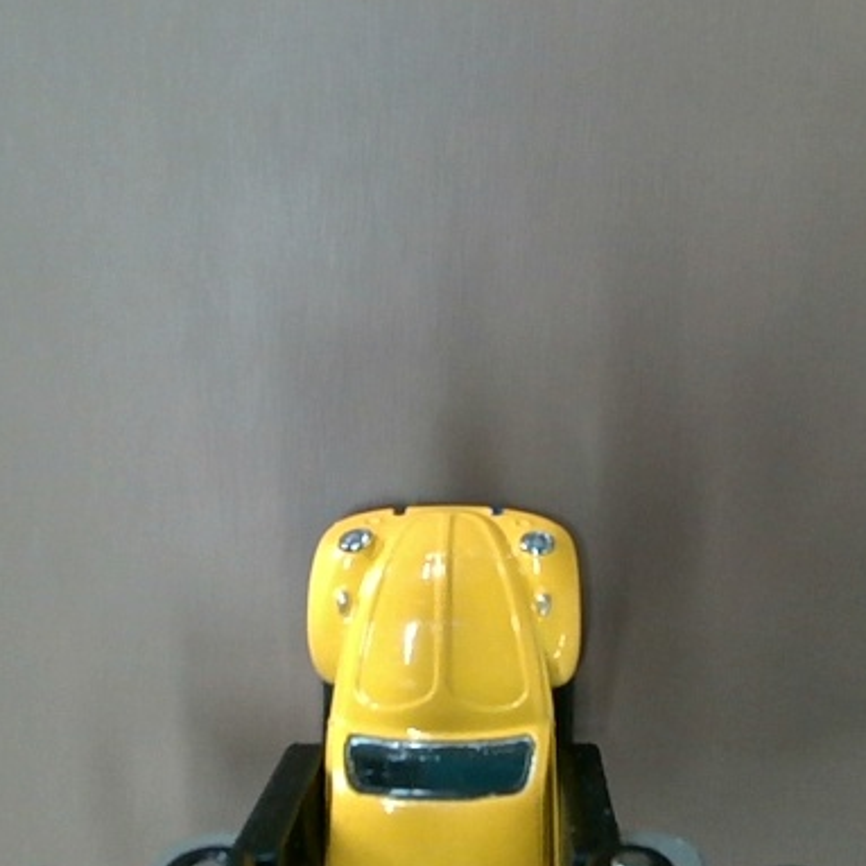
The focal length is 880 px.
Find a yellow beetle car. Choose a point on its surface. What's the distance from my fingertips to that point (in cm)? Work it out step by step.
Where the fingertips would meet: pixel (440, 791), depth ≈ 16.4 cm
Yellow beetle car: pixel (439, 607), depth ≈ 14.4 cm
Forward = object depth - fingertip depth = 14.4 - 16.4 = -2.0 cm
Right of the fingertips ≈ 0.1 cm
Down from the fingertips ≈ -3.8 cm
Straight-line distance = sqrt(forward^2 + right^2 + down^2) = sqrt((-2.0)^2 + 0.1^2 + (-3.8)^2) = 4.3 cm
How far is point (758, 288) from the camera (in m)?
0.163
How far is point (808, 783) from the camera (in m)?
0.170
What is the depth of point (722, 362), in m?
0.164
